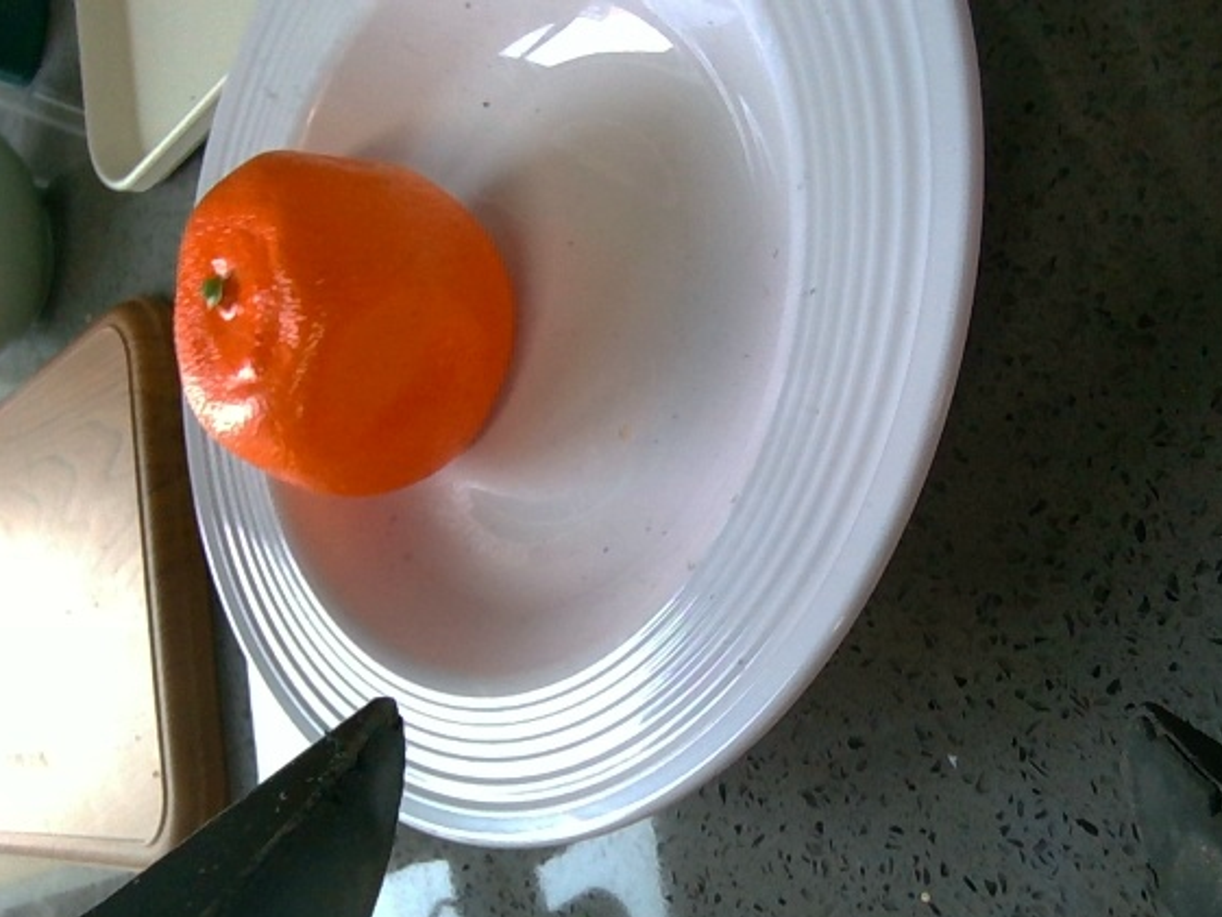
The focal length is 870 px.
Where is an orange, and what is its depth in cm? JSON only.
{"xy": [340, 292], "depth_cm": 16.4}
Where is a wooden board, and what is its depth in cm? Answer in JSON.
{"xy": [110, 730], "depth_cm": 33.2}
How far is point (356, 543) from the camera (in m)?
0.22
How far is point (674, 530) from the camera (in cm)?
17.1
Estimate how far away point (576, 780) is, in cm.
15.6
